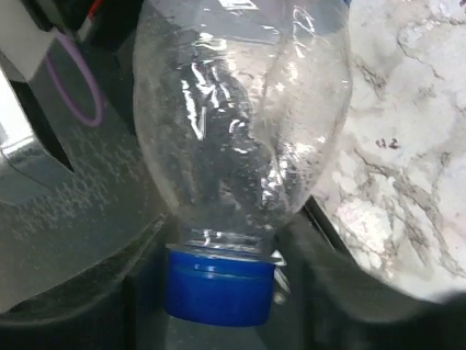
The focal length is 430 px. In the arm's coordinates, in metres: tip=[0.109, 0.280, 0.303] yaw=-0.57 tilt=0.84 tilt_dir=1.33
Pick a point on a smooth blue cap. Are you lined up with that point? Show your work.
Smooth blue cap: pixel (211, 291)
Where the gripper would land, going straight down: (341, 158)
Error right in the image ≈ 0.011 m (as if seen from straight overhead; perspective puts the point's pixel left of the landing spot)
Error up in the image ≈ -0.010 m
Image right, in the arm's axes = (cos(yaw), sin(yaw)) = (cos(-0.57), sin(-0.57)) = (0.842, -0.540)
Image up, in the arm's axes = (-sin(yaw), cos(yaw)) = (0.540, 0.842)
Move = error right × image right + error up × image up = 0.011 × (0.842, -0.540) + (-0.010) × (0.540, 0.842) = (0.004, -0.014) m
Goal = tip + move = (0.109, 0.280) + (0.004, -0.014) = (0.113, 0.266) m
Length of the move = √(0.004² + (-0.014)²) = 0.015 m
Lined up (within 0.02 m)? 0.015 < 0.02, so yes
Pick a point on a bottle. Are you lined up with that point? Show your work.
Bottle: pixel (241, 75)
Where the gripper would land, going straight down: (341, 158)
Error right in the image ≈ 0.016 m (as if seen from straight overhead; perspective puts the point's pixel left of the landing spot)
Error up in the image ≈ 0.045 m
Image right, in the arm's axes = (cos(yaw), sin(yaw)) = (cos(-0.57), sin(-0.57)) = (0.842, -0.540)
Image up, in the arm's axes = (-sin(yaw), cos(yaw)) = (0.540, 0.842)
Move = error right × image right + error up × image up = 0.016 × (0.842, -0.540) + 0.045 × (0.540, 0.842) = (0.038, 0.029) m
Goal = tip + move = (0.109, 0.280) + (0.038, 0.029) = (0.147, 0.309) m
Length of the move = √(0.038² + 0.029²) = 0.048 m
Lined up (within 0.02 m)? 0.048 ≥ 0.02, so no
